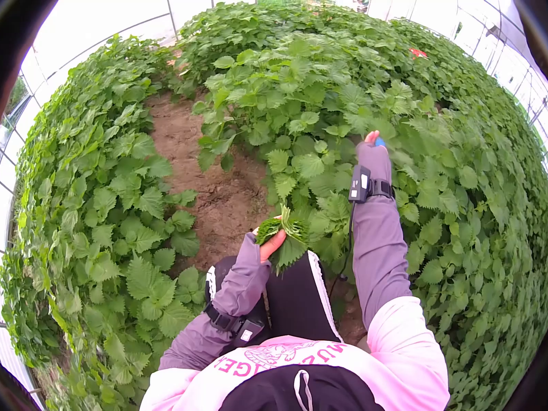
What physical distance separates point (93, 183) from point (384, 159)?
894 mm

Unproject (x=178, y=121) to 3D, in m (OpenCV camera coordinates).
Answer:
(-0.569, -0.504, 1.101)

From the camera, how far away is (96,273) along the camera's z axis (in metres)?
0.335

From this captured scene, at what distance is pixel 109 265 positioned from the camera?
0.350 meters

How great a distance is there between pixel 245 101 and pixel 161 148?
27.17 inches

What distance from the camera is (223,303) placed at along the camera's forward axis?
314 mm

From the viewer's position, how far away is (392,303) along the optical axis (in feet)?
0.782

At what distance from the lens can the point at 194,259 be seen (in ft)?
2.714

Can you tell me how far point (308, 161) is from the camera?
52.5 centimetres

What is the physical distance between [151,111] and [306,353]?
1427mm

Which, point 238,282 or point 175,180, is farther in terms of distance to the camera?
point 175,180

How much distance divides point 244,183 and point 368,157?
651 millimetres

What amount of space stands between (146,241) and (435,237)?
0.753 m

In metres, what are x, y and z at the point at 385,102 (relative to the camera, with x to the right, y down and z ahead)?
(0.359, -0.320, 0.544)

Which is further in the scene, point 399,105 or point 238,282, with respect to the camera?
point 399,105

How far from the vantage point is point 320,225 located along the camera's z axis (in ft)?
1.625

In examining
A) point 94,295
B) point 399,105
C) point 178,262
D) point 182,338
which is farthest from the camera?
point 178,262

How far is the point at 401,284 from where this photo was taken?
26.3cm

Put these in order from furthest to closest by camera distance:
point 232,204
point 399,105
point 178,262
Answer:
point 232,204 → point 178,262 → point 399,105

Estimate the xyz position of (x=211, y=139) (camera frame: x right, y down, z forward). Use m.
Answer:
(-0.243, -0.262, 0.780)

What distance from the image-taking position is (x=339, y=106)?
58.4 cm

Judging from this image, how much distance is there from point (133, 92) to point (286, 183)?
87.5 cm

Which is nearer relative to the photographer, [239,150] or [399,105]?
[399,105]
